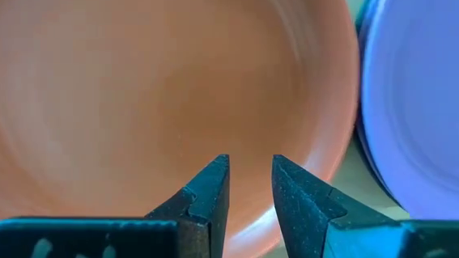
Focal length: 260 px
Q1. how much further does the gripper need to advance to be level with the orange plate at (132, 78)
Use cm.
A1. Approx. 4.3 centimeters

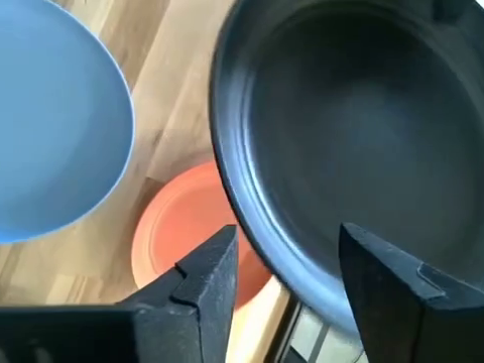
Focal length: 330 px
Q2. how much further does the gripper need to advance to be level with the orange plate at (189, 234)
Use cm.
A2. Approx. 24.0 centimeters

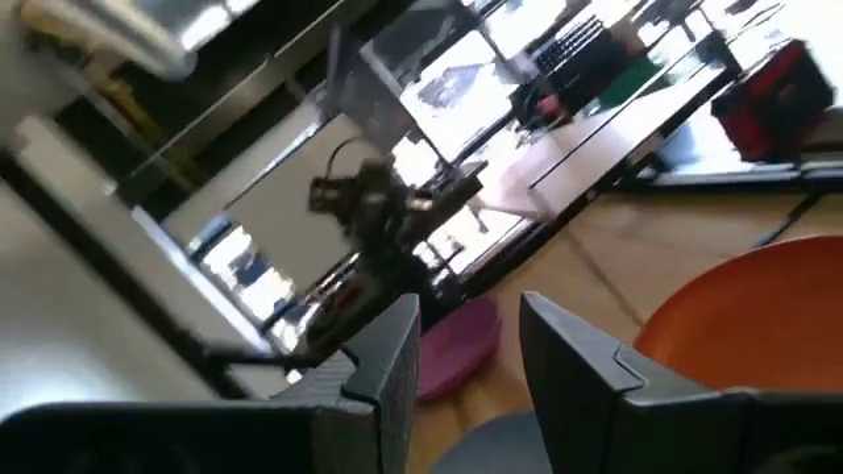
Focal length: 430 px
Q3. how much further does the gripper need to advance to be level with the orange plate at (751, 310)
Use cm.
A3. Approx. 18.7 centimeters

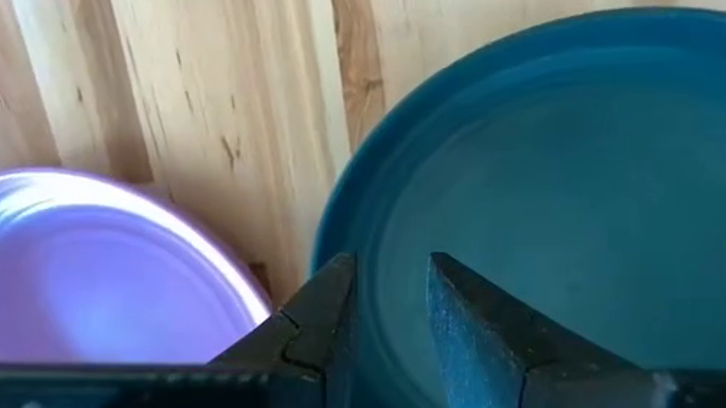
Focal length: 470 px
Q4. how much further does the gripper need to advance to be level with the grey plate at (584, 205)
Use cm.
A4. Approx. 6.3 centimeters

